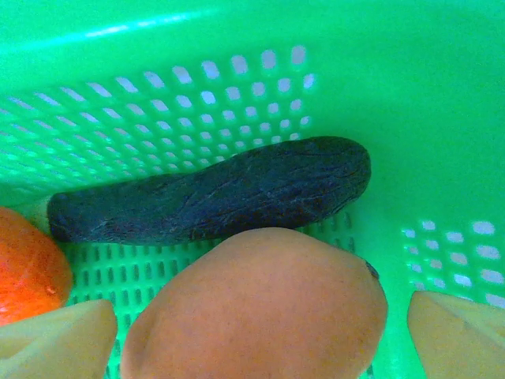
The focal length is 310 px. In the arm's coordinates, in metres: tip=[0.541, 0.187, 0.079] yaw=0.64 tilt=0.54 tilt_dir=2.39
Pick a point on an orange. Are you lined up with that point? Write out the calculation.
Orange: at (24, 268)
Where the gripper would land: (260, 310)
Error right in the picture ≈ -0.093 m
Error up in the picture ≈ 0.011 m
Picture right, in the arm's axes = (cos(yaw), sin(yaw)) = (cos(0.64), sin(0.64)) = (0.802, 0.597)
Picture up, in the arm's axes = (-sin(yaw), cos(yaw)) = (-0.597, 0.802)
Move = error right × picture right + error up × picture up = -0.093 × (0.802, 0.597) + 0.011 × (-0.597, 0.802) = (-0.081, -0.047) m
New position = tip + move = (0.541, 0.187) + (-0.081, -0.047) = (0.460, 0.140) m
Distance to move = √((-0.081)² + (-0.047)²) = 0.094 m
Lined up (within 0.02 m)? 0.094 ≥ 0.02, so no
